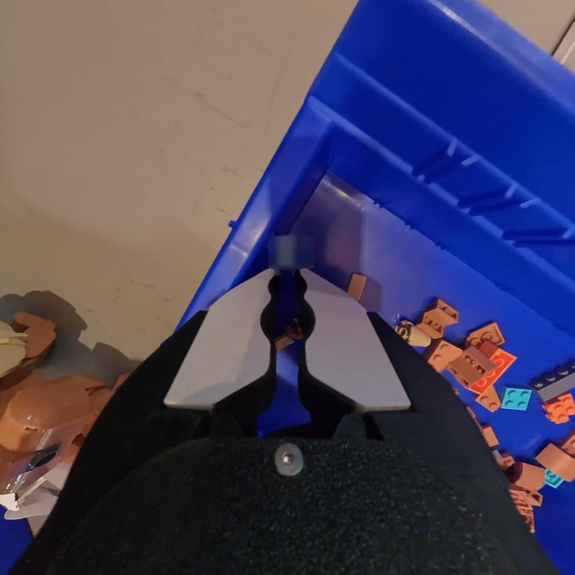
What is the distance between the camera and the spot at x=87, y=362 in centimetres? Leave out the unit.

19.4

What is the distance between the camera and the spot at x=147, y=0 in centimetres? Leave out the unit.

13.9

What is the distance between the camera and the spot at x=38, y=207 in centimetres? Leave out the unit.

17.0

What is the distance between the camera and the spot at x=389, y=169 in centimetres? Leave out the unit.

10.9

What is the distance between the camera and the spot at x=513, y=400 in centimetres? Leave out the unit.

16.6

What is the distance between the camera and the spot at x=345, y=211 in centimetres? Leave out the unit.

15.4

